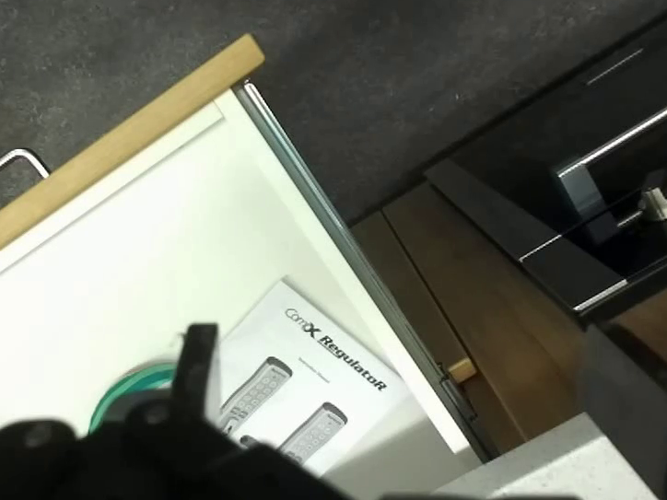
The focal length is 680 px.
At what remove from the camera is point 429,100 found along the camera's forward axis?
1.267 metres

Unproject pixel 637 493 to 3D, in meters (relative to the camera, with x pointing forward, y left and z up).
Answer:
(0.426, -0.182, -0.147)

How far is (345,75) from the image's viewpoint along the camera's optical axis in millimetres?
1243

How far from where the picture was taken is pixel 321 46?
4.017ft

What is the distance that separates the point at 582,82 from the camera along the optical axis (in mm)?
1050

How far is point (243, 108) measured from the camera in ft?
1.383

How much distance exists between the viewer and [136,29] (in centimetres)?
120.0

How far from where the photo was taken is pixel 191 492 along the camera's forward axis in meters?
0.095

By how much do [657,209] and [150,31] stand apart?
0.931m

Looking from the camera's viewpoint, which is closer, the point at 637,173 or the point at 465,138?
the point at 637,173

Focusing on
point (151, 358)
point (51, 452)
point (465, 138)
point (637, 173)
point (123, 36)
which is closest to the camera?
point (51, 452)

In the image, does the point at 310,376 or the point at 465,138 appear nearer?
the point at 310,376

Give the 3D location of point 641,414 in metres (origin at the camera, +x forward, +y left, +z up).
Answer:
(0.141, -0.061, -0.033)

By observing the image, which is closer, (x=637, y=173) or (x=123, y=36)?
(x=637, y=173)

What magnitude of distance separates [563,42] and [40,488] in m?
1.305

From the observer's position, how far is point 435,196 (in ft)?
3.677

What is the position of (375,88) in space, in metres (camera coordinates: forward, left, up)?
(1.252, -0.074, 0.295)

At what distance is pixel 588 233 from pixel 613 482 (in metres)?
0.269

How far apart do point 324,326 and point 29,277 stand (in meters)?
0.245

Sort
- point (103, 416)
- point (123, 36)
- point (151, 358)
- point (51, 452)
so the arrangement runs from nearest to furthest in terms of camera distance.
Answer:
point (51, 452), point (103, 416), point (151, 358), point (123, 36)

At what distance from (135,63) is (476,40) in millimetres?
616

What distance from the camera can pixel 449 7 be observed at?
122.0 centimetres

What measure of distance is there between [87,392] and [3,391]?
74 millimetres
